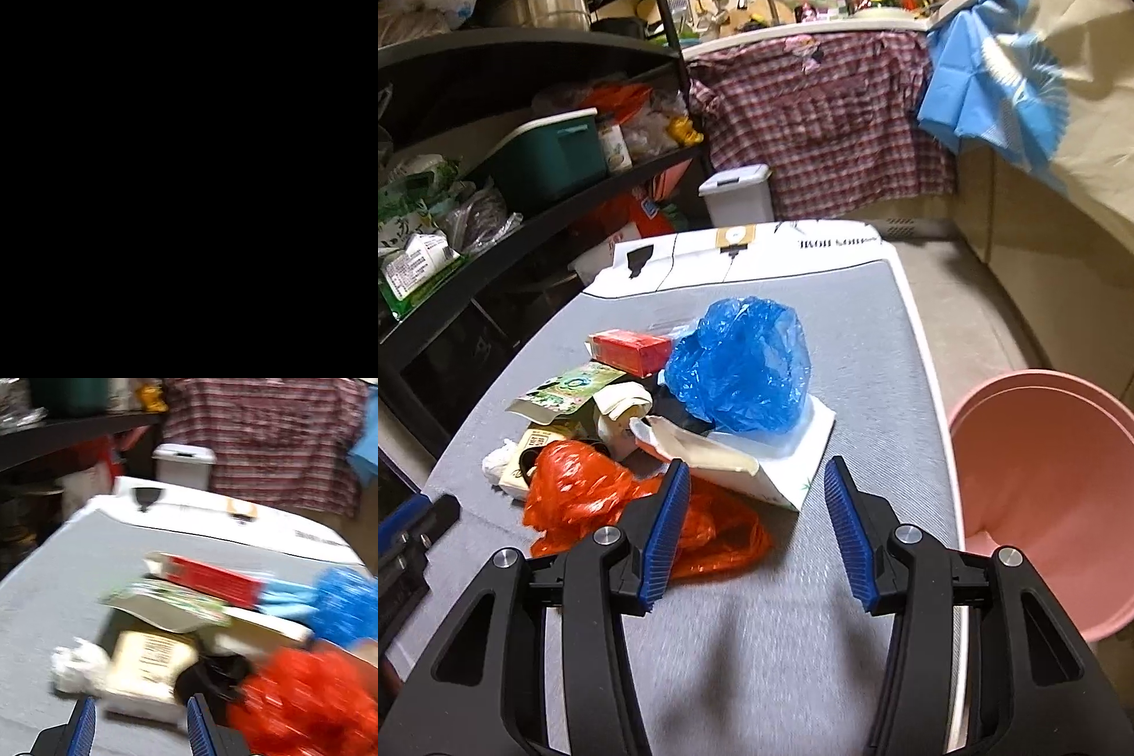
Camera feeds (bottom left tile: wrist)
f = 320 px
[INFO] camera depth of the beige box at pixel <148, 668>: 199 millimetres.
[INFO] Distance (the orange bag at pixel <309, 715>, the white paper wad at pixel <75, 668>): 145 millimetres.
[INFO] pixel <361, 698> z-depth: 150 millimetres.
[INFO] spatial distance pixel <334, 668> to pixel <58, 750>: 141 millimetres.
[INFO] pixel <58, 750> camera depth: 75 millimetres.
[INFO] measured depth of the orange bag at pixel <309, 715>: 141 millimetres.
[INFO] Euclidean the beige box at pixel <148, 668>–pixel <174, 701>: 30 millimetres.
